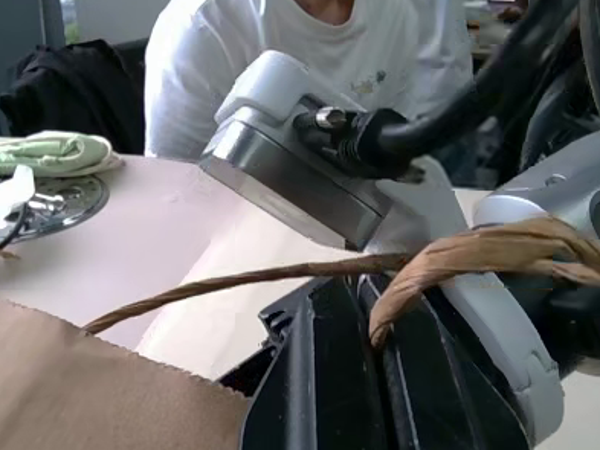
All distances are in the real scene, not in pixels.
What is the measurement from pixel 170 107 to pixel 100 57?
213 mm

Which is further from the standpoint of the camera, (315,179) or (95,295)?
(95,295)

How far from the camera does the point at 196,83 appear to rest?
821mm

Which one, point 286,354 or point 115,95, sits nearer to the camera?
point 286,354

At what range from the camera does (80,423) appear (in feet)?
0.338

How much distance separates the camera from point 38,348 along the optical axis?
11.6cm

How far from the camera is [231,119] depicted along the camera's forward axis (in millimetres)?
123

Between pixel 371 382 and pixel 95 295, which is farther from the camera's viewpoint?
pixel 95 295

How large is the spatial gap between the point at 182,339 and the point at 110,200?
263 mm

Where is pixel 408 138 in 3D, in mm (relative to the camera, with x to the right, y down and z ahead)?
(18, -14, 99)

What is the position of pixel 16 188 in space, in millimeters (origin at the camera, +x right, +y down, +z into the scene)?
(-255, -32, 542)

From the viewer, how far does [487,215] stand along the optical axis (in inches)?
7.24

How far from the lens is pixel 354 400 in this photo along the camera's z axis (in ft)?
0.207

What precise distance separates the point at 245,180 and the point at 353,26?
0.793m

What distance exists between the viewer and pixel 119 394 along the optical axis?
0.350 feet

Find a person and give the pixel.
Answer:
(293, 20)

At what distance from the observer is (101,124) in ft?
2.973

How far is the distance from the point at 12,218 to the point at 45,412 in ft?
1.495
